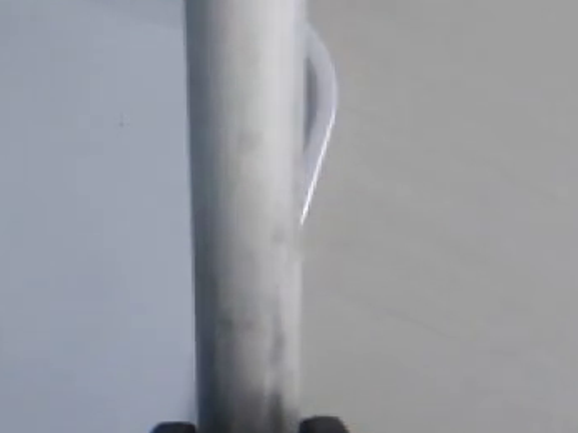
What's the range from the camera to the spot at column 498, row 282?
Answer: 10.9 inches
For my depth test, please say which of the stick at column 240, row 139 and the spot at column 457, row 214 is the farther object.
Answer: the spot at column 457, row 214
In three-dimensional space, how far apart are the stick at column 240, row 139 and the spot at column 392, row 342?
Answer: 7.6 inches
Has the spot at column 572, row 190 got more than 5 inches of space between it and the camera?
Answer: yes
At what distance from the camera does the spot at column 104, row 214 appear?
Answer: 10.8 inches
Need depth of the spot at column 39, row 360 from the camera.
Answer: 11.1 inches
